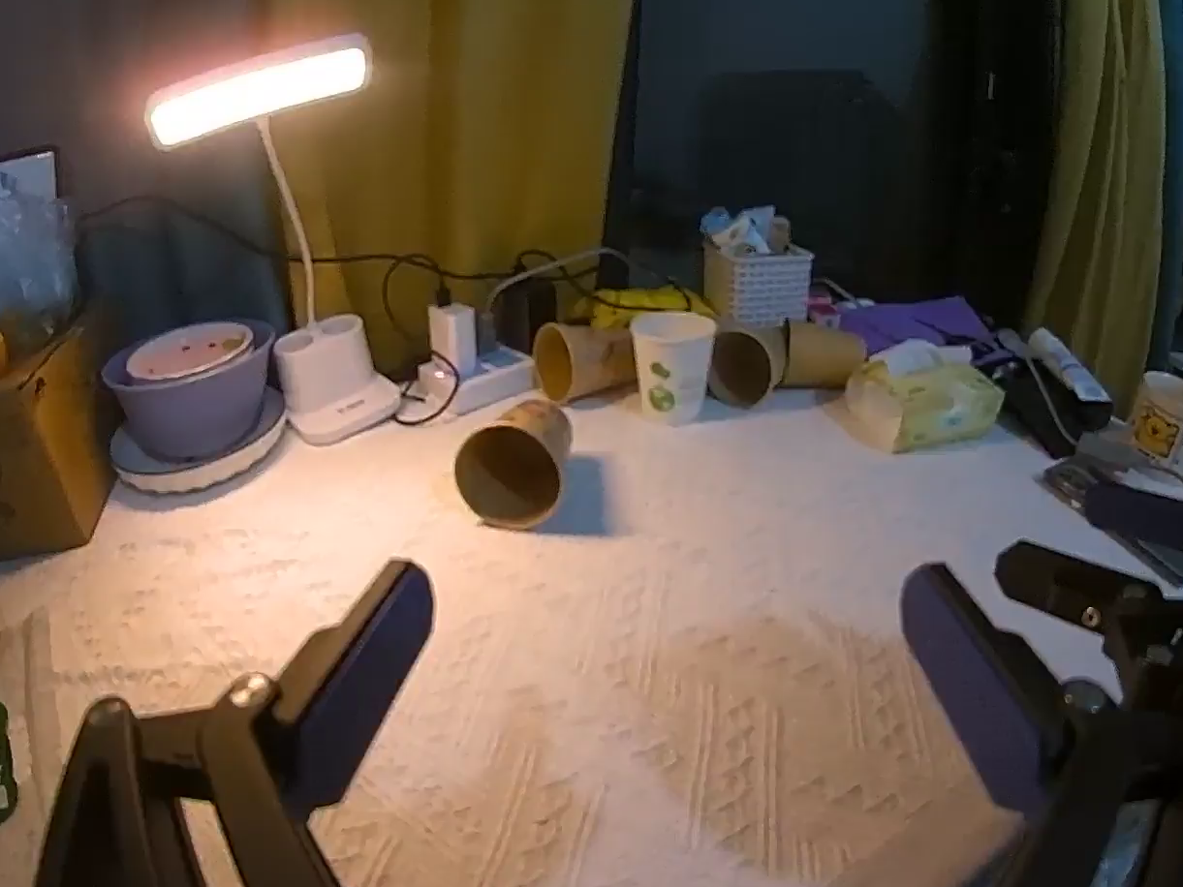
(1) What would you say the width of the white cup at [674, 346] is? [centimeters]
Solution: approximately 5.9 cm
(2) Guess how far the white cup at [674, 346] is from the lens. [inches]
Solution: approximately 18.4 in
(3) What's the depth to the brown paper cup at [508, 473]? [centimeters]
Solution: approximately 39.7 cm
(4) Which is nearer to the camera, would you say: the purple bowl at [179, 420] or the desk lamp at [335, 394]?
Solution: the purple bowl
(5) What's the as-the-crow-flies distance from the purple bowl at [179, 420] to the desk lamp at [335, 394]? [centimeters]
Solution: approximately 15.6 cm
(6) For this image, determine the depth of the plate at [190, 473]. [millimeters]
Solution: approximately 333 mm
